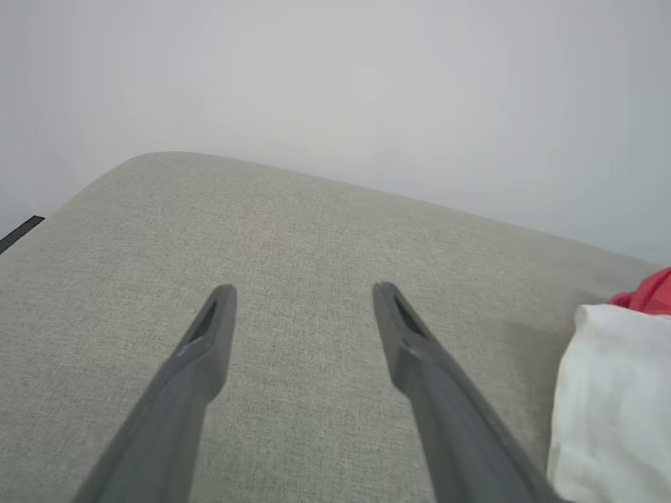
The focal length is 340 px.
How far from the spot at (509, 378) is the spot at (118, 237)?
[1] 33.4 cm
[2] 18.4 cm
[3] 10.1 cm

1

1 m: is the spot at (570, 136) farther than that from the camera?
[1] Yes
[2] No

2

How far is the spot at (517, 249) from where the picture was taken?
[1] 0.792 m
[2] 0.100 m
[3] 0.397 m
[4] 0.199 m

3

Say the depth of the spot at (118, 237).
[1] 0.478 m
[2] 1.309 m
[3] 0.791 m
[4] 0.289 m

4

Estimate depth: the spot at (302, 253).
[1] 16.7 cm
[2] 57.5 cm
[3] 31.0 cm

3

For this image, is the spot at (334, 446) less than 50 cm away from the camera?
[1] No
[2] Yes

2

